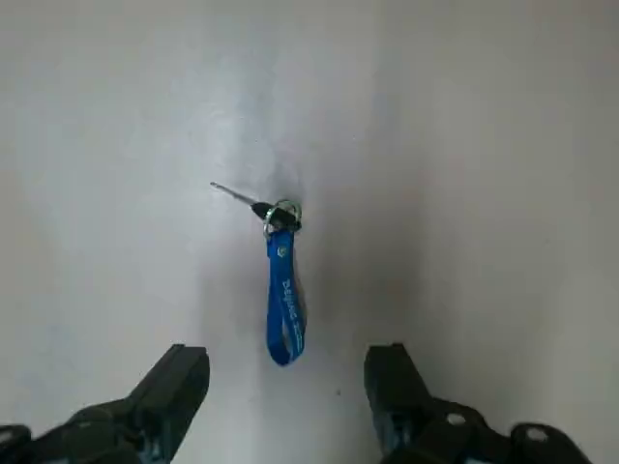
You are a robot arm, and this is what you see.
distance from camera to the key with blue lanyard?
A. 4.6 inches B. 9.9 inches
B
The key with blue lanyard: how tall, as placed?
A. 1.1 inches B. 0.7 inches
B
